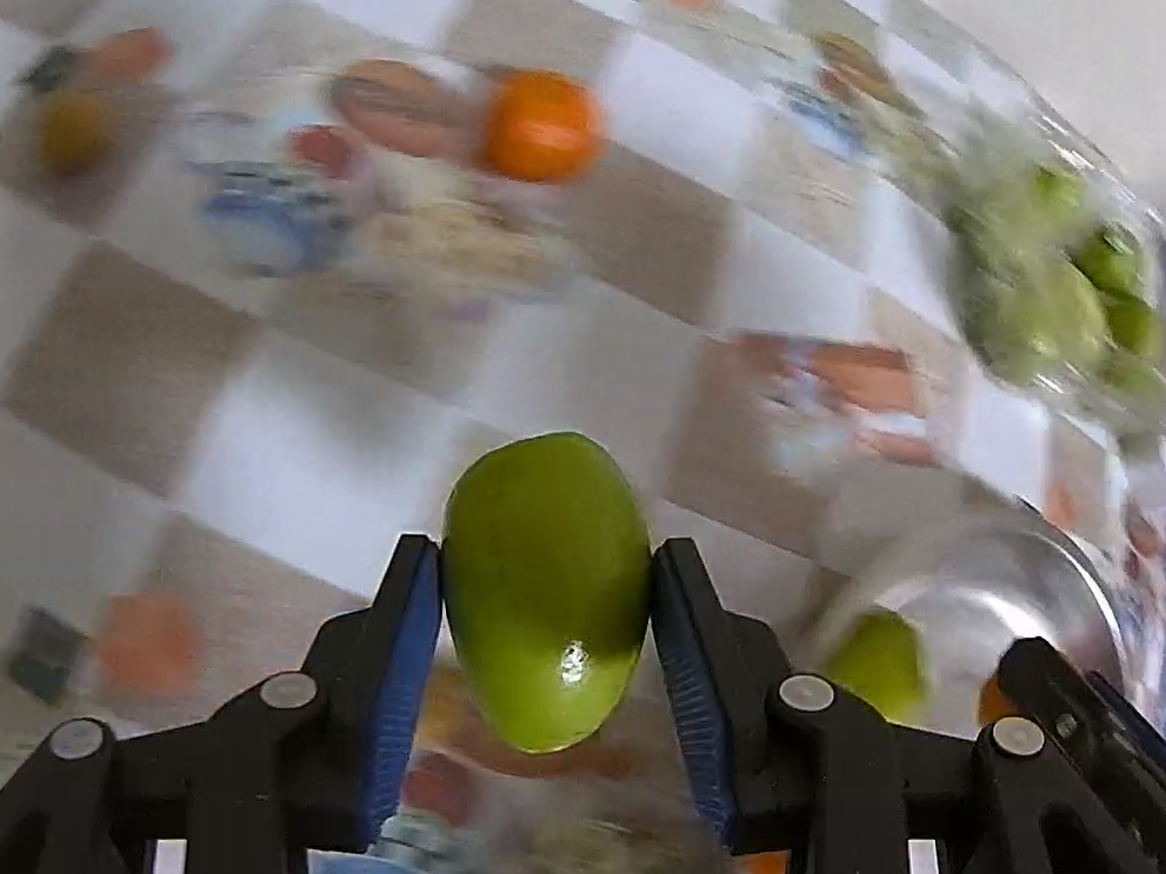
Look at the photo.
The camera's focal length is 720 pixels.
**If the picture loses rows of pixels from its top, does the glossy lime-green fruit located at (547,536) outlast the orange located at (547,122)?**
Yes

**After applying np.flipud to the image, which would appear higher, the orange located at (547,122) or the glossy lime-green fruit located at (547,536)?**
The glossy lime-green fruit

